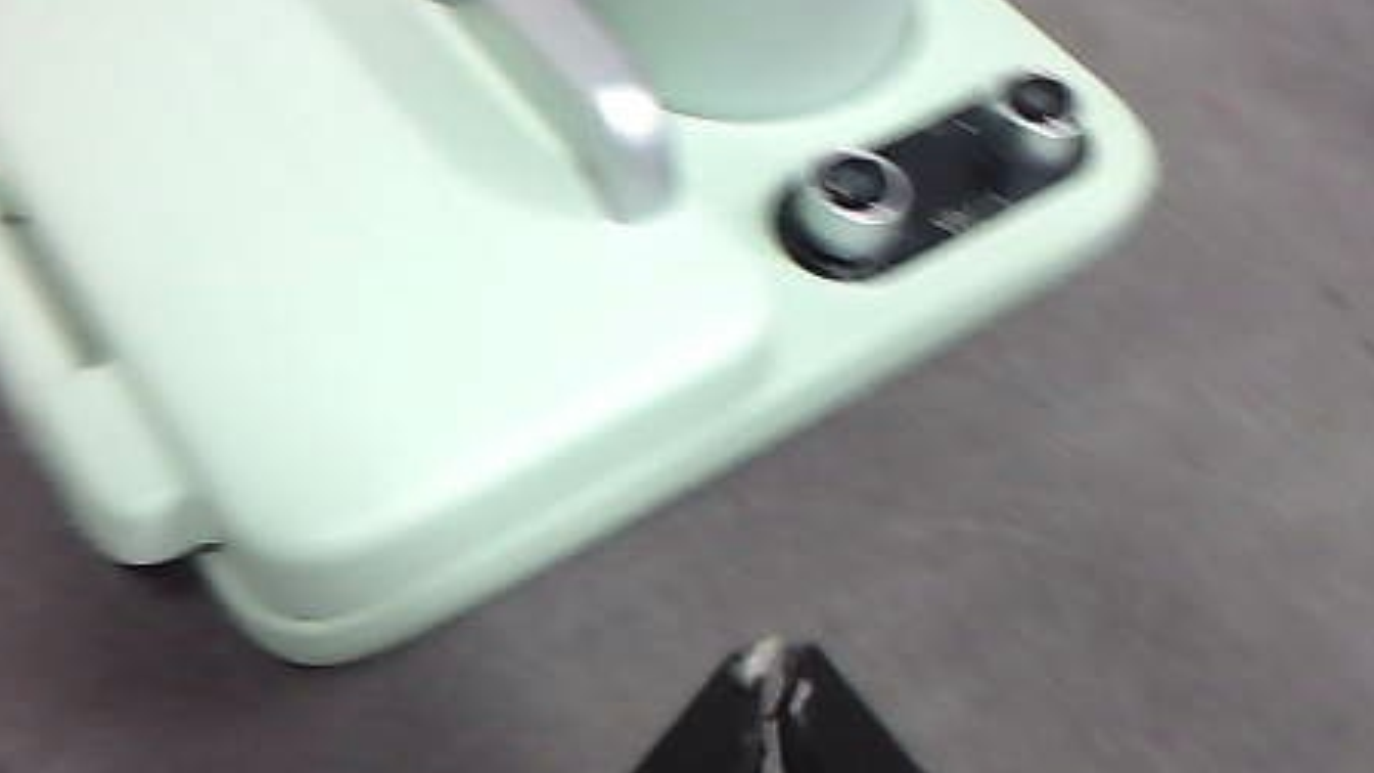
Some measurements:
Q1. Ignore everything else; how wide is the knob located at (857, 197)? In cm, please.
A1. about 4 centimeters

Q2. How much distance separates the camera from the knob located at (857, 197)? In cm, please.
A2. about 44 centimeters

